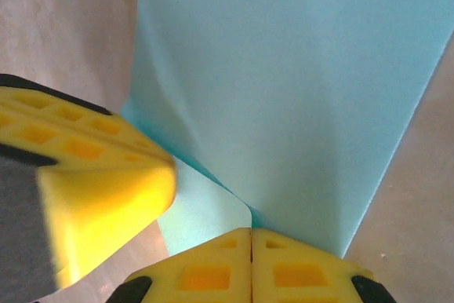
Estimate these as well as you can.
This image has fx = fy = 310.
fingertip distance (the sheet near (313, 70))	5 centimetres
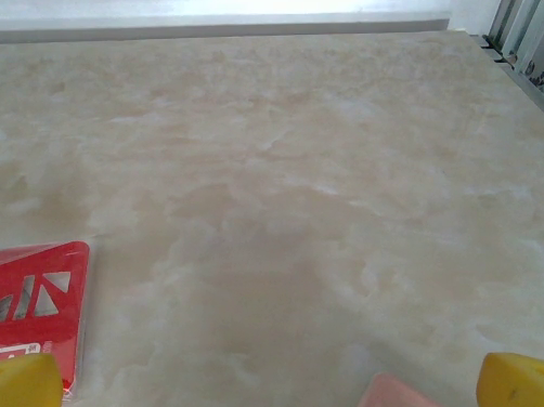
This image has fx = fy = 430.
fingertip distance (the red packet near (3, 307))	15 centimetres
